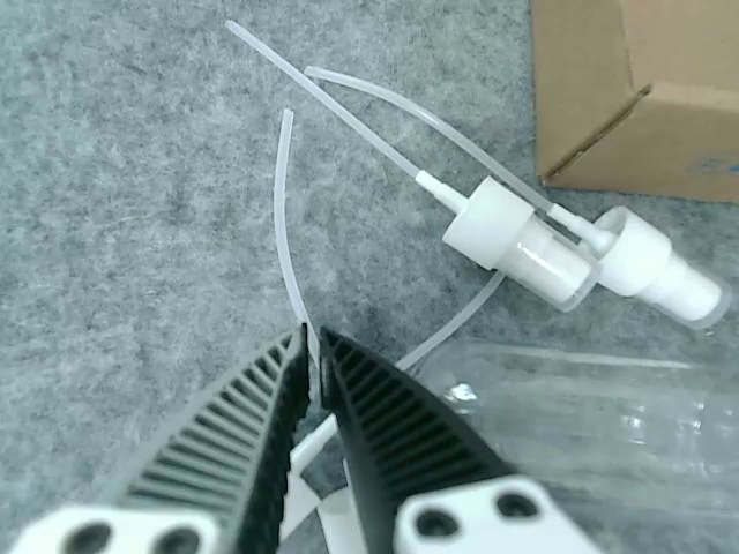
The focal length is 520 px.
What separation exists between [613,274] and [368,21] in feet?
0.412

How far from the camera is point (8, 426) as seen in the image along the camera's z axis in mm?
160

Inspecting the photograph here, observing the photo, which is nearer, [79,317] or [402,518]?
[402,518]

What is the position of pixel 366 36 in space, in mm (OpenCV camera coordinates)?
(-1, -91, 193)

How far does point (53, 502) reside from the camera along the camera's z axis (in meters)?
0.159

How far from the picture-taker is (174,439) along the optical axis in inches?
3.76

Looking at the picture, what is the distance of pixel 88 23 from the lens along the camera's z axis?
0.187 metres

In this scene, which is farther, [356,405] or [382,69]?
[382,69]

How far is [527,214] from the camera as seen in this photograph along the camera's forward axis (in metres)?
0.159

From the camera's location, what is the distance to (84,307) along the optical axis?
0.562 ft

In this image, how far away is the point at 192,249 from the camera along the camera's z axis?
178 millimetres

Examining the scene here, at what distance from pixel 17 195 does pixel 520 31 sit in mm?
189

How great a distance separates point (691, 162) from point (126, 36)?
7.70 inches

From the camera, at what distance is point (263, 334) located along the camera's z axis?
173 millimetres

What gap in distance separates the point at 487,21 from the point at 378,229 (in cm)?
9.3

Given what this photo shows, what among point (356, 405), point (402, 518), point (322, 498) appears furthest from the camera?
point (322, 498)

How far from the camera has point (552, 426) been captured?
0.540ft

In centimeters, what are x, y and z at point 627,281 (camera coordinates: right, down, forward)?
(7.8, -0.1, 15.7)

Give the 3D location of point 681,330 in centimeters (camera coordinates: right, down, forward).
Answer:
(10.9, 1.6, 18.2)

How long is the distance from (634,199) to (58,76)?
212mm

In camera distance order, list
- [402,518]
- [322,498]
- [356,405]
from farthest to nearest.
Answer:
[322,498] > [356,405] > [402,518]

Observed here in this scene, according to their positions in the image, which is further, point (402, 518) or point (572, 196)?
point (572, 196)

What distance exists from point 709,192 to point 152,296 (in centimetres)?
19.8
